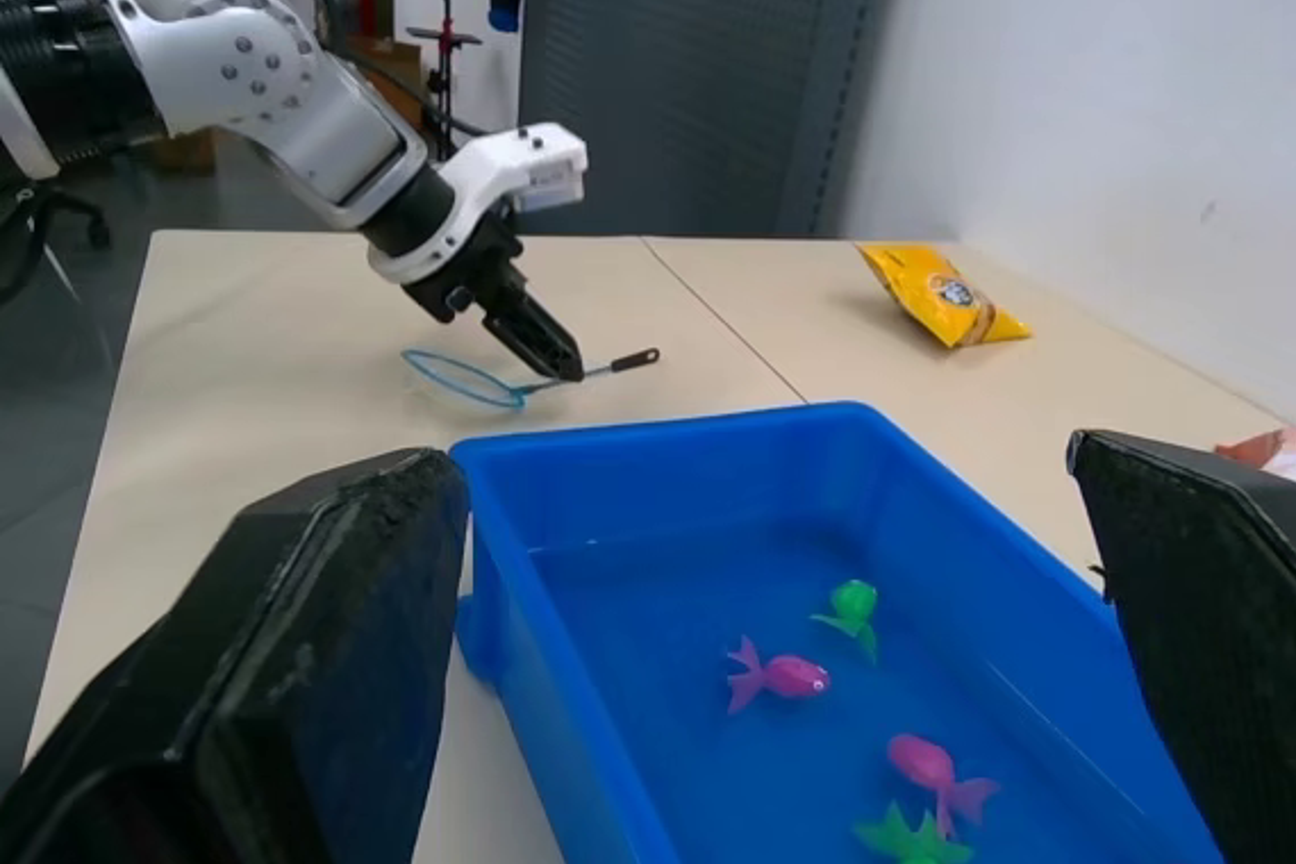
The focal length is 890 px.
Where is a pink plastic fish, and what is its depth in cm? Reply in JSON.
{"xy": [790, 676], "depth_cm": 32.6}
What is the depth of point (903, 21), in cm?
102.9
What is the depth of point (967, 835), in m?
0.283
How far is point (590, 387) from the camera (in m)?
0.538
